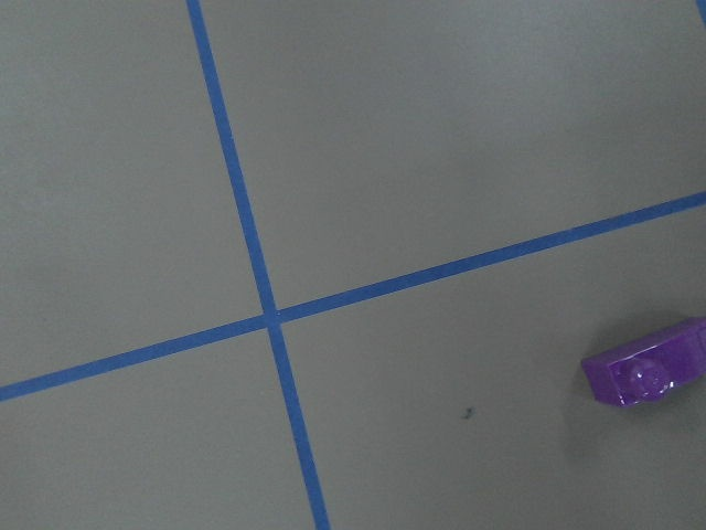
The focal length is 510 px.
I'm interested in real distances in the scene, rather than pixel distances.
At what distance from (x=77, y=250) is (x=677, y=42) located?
495 millimetres

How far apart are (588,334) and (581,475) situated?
10.1 cm

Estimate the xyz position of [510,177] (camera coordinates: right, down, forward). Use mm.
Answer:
(120, -70, 393)

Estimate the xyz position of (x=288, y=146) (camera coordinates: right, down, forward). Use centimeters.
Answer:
(-5.0, -9.3, 39.1)

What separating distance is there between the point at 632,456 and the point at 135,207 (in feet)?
1.339

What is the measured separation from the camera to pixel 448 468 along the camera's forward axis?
366 millimetres

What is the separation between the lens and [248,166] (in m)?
0.388

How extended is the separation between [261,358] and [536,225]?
0.747 ft

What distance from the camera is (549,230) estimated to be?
1.277 feet

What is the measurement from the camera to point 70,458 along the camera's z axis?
0.360m

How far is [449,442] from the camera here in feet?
1.210

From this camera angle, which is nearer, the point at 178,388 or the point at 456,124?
the point at 178,388

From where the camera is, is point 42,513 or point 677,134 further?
point 677,134

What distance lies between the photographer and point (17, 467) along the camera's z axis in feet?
1.174

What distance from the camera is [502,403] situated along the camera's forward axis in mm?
373

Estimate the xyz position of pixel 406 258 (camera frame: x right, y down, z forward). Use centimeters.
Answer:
(4.0, -0.7, 38.3)

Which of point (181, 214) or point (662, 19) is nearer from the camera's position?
point (181, 214)

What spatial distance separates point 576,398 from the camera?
37.5 cm

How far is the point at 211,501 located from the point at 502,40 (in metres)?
0.410

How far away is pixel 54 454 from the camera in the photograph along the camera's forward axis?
14.17 inches

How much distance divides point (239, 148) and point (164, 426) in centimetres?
21.0
